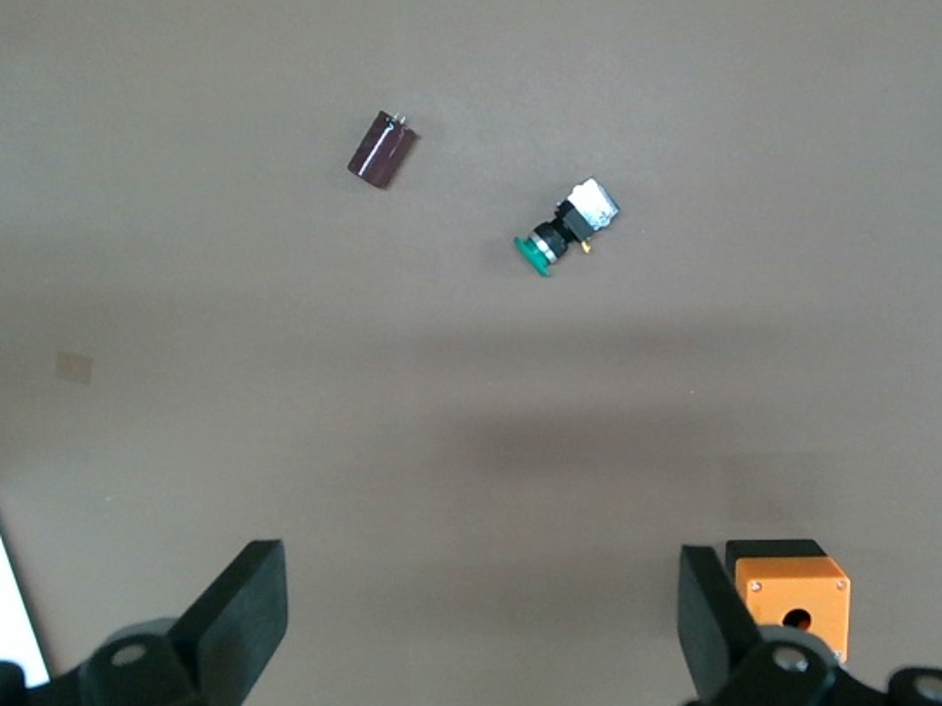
To bring the tool in line with the silver bolt at pixel 930,686, nudge it right.
